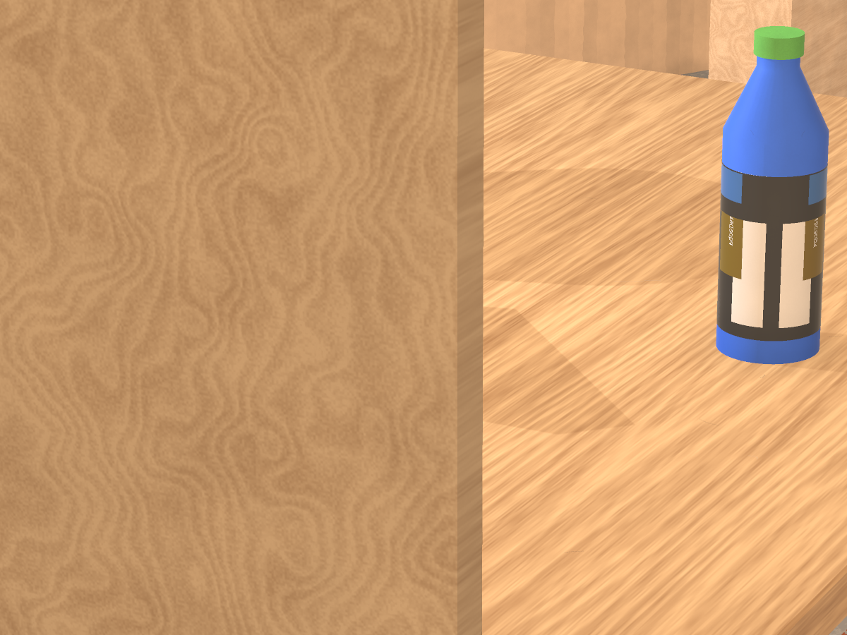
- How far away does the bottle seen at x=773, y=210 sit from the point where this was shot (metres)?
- approximately 1.81m
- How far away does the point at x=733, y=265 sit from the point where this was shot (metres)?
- approximately 1.84m
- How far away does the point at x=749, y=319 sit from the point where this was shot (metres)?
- approximately 1.84m
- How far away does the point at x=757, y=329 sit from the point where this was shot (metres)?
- approximately 1.84m
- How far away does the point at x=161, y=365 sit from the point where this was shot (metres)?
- approximately 1.17m
